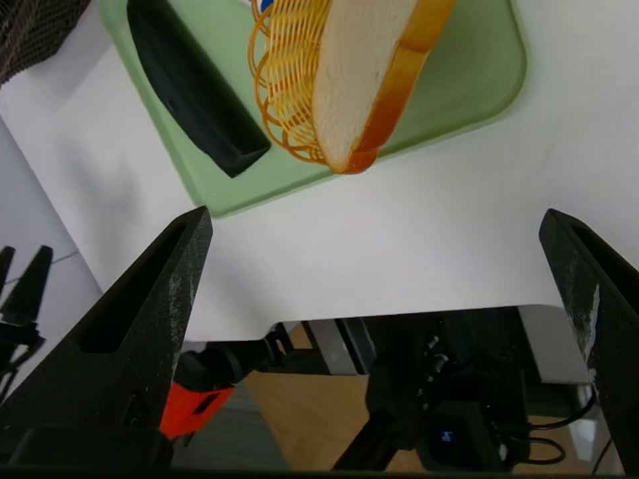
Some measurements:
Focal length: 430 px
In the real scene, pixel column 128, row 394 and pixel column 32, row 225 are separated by 83.8 centimetres, point to point.
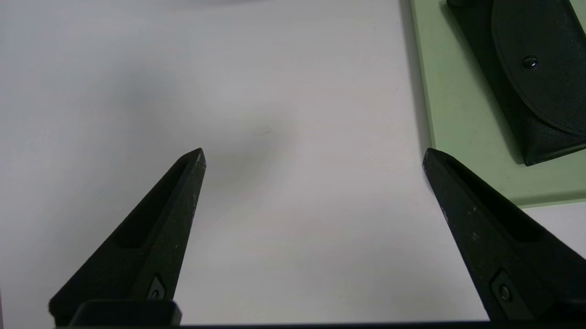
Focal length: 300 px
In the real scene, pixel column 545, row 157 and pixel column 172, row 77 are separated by 34.0 centimetres, point to point.
